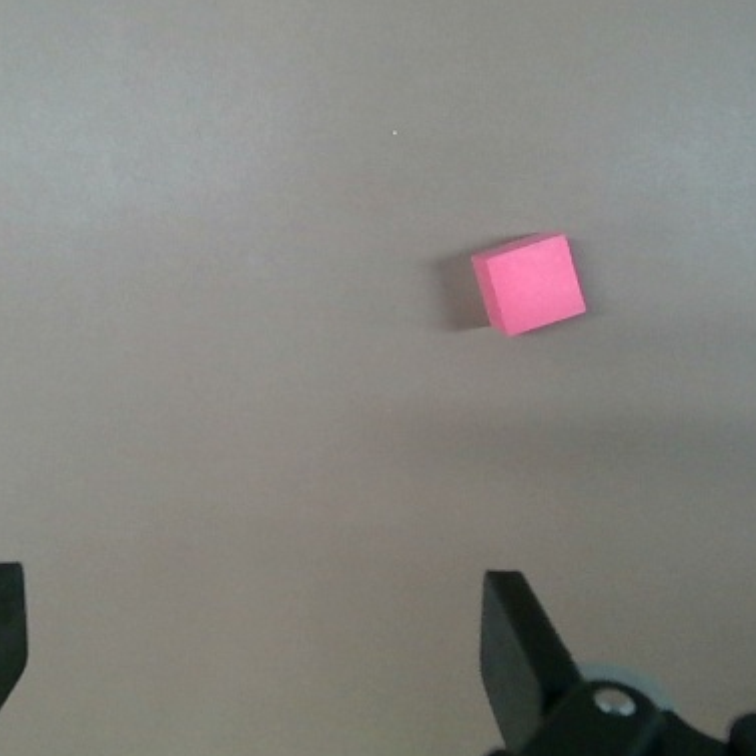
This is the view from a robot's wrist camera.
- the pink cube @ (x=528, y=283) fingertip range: 444 mm
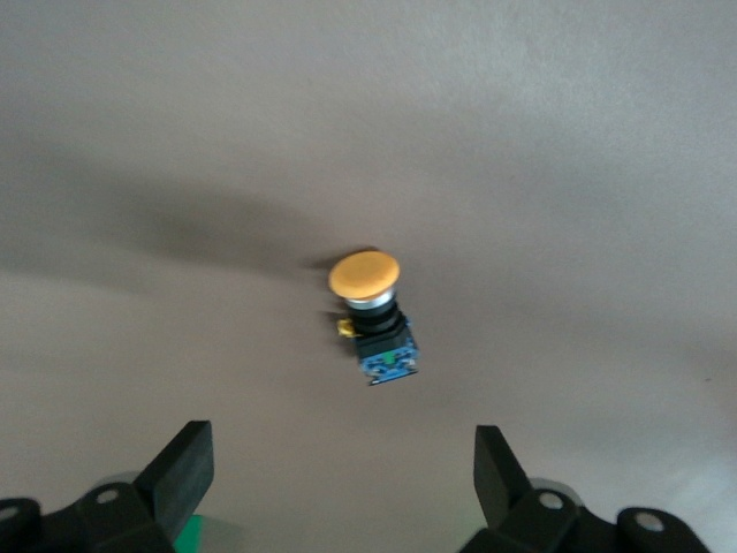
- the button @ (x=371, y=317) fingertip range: 99 mm
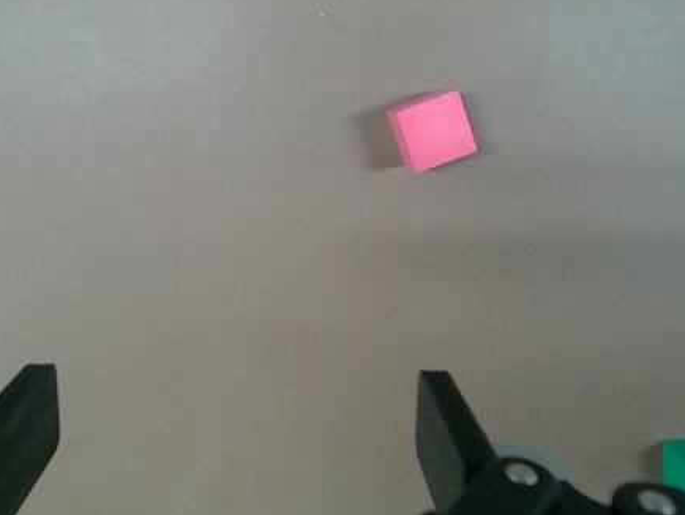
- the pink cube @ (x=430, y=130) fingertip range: 433 mm
